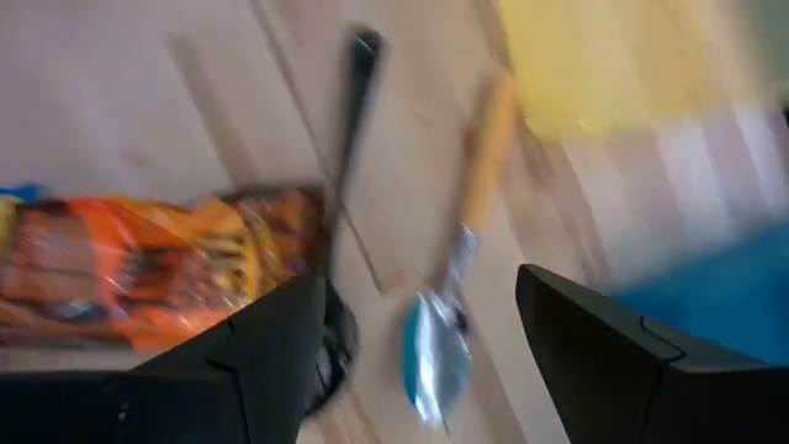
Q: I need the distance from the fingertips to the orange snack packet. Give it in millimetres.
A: roughly 122 mm
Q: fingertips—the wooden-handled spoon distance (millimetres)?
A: The fingertips are 117 mm from the wooden-handled spoon.
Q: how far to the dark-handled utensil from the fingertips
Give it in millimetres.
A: Estimated at 120 mm.
